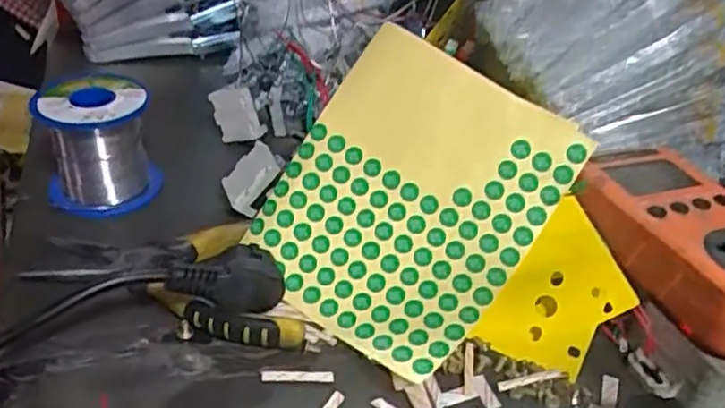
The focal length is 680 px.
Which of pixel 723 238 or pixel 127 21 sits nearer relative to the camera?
pixel 723 238

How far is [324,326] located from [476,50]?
0.872 feet

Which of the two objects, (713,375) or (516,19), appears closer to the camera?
(713,375)

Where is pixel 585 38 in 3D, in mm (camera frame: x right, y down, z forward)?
(134, -99, 410)

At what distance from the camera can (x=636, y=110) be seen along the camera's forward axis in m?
0.43

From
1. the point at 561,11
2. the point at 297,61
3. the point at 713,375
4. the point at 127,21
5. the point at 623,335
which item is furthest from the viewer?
the point at 127,21

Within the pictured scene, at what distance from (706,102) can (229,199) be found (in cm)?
31.3

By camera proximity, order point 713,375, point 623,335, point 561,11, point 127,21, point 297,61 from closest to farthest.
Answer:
1. point 713,375
2. point 623,335
3. point 561,11
4. point 297,61
5. point 127,21

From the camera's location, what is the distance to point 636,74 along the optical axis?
0.42 m

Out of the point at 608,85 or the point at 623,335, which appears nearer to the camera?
the point at 623,335

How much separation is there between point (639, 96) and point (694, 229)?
0.14 m

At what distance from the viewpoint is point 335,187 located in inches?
14.30

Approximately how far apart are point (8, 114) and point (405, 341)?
970 mm

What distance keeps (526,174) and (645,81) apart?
5.37 inches

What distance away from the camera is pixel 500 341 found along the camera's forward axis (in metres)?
0.33

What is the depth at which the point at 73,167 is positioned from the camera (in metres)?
0.41

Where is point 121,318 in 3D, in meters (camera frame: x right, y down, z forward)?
(-0.121, 0.058, 0.341)

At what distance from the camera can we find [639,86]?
16.71 inches

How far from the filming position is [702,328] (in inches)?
11.99

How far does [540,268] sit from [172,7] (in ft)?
1.39

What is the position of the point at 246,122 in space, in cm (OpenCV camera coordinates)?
(-8.2, -5.8, 47.9)

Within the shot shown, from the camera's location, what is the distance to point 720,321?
29.2 cm

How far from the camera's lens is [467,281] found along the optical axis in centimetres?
34.1
